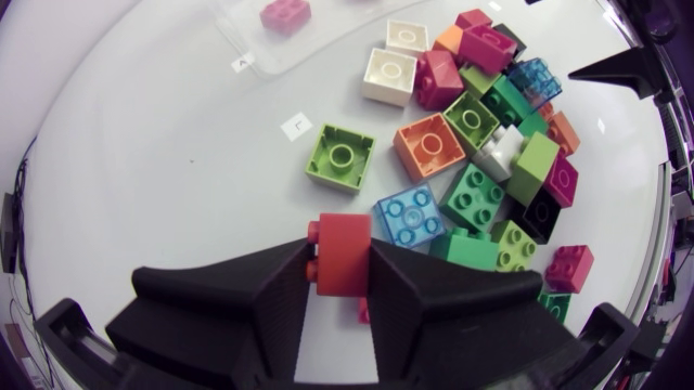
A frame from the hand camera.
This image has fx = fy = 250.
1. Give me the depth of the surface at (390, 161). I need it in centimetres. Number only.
15.5
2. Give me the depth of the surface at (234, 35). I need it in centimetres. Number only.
19.4
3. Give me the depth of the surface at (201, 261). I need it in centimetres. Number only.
14.3
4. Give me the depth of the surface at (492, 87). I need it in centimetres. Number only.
13.4
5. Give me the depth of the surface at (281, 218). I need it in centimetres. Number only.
14.9
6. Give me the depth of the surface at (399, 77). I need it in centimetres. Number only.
14.8
